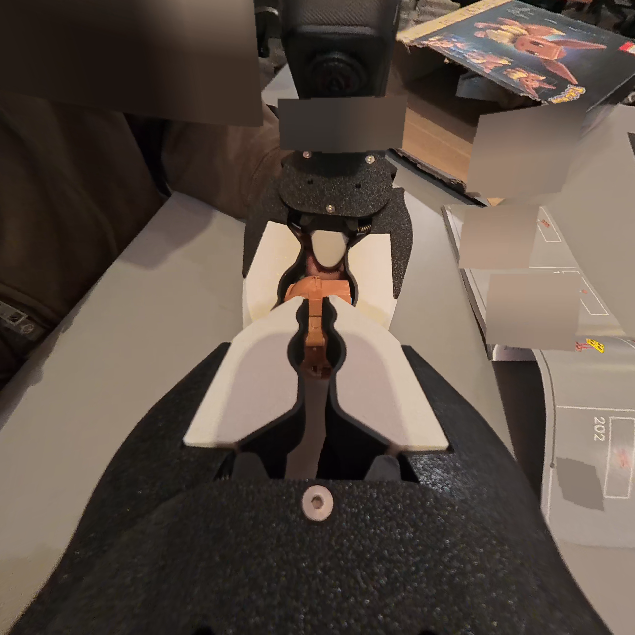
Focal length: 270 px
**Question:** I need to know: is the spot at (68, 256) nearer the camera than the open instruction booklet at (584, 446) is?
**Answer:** No.

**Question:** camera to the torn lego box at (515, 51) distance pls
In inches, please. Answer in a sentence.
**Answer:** The camera sees the torn lego box at (515, 51) at a depth of 13.6 inches.

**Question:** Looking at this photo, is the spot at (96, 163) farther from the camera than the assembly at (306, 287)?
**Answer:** Yes.

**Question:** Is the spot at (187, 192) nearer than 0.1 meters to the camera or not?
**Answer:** No.

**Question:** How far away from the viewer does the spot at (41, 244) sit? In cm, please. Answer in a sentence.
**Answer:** The distance from the camera to the spot at (41, 244) is 21.4 centimeters.

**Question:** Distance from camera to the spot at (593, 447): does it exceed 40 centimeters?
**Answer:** No.

